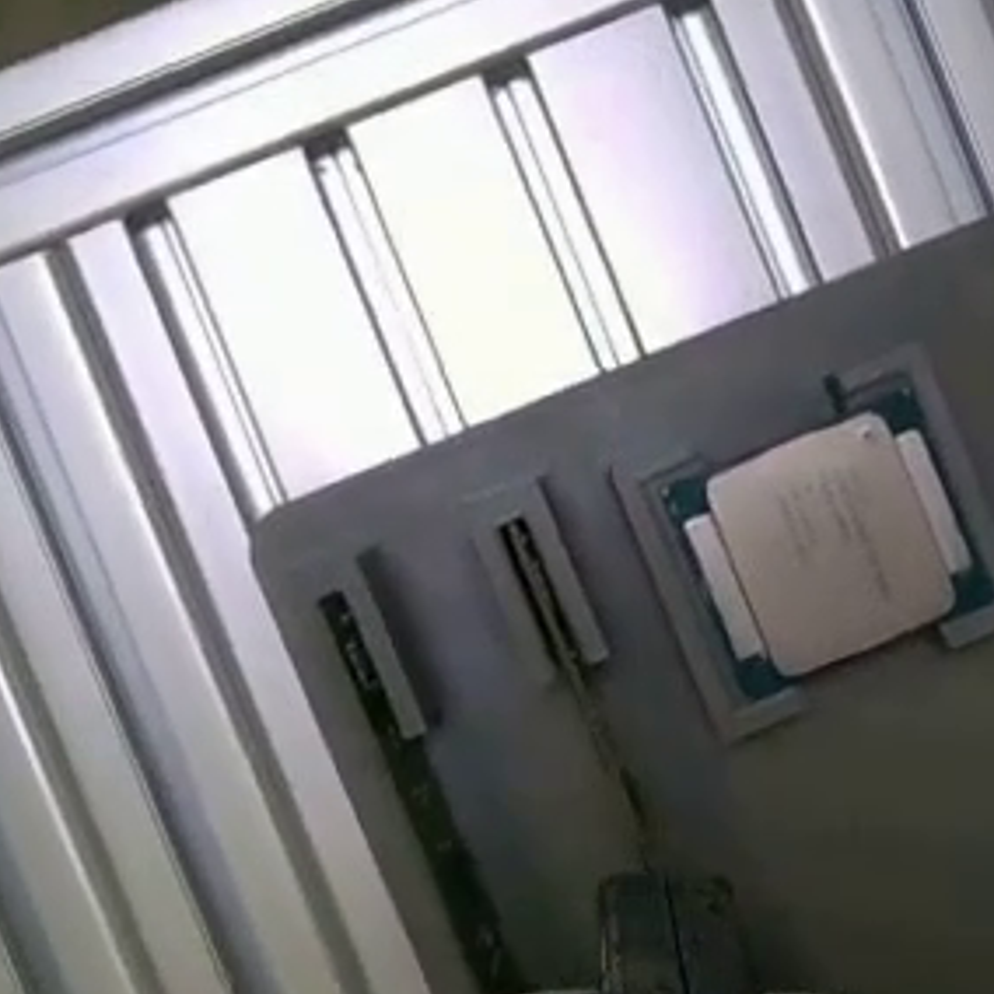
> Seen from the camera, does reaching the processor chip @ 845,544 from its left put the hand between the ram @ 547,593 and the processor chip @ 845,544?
yes
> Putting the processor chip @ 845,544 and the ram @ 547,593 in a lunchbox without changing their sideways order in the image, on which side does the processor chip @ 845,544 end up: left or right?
right
